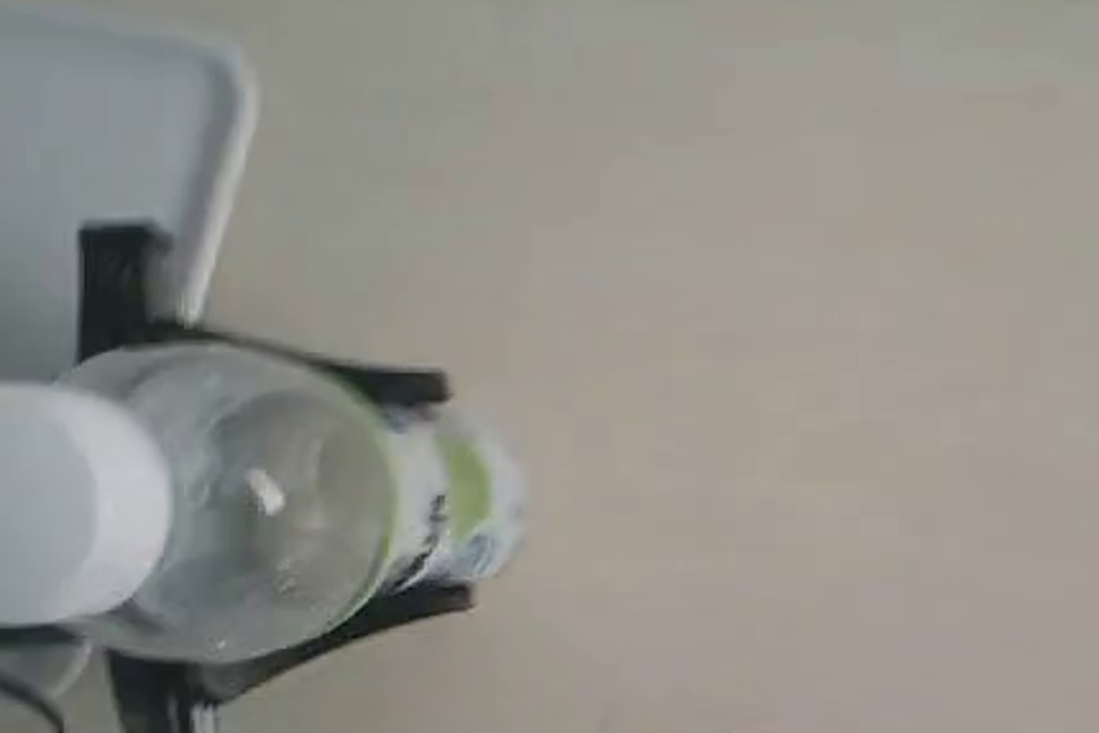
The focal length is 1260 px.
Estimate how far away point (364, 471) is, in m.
0.278
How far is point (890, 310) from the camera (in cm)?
42.0
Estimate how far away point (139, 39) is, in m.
0.485
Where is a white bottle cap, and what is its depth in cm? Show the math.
Pixel: (21, 491)
Opposite edges: (24, 384), (24, 624)
Span in the image = 624 − 384 = 240 px
Physical span ≈ 4.0 cm
Depth = focal length × physical span ÷ span in the image = 1260 × 4.0 ÷ 240 = 21.0 cm
